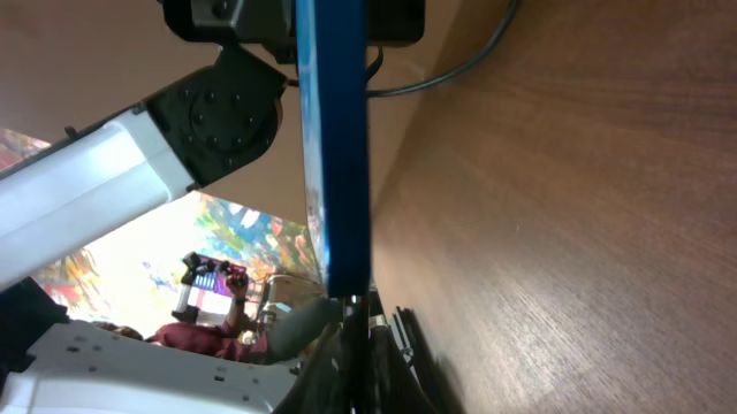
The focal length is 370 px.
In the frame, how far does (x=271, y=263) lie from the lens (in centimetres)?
273.5

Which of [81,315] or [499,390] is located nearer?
[499,390]

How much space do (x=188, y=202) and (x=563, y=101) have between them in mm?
2533

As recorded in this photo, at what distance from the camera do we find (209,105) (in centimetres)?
20.9

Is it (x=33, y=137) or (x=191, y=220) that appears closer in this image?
(x=33, y=137)

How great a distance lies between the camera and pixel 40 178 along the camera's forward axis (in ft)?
0.720

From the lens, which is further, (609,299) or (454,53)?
(454,53)

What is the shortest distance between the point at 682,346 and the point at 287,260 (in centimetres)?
266.2

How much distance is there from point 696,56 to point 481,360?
0.987ft

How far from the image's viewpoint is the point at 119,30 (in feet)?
2.231

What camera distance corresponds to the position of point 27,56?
678 millimetres

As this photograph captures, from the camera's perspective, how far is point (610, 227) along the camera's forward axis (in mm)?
277

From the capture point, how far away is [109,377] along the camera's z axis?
0.256 metres

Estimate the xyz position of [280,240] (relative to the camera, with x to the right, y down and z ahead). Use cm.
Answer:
(-61.1, 25.0, 270.2)

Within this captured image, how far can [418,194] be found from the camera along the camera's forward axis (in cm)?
65.2

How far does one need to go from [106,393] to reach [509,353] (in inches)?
12.50

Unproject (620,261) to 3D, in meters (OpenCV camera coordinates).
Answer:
(0.180, 0.039, 0.262)
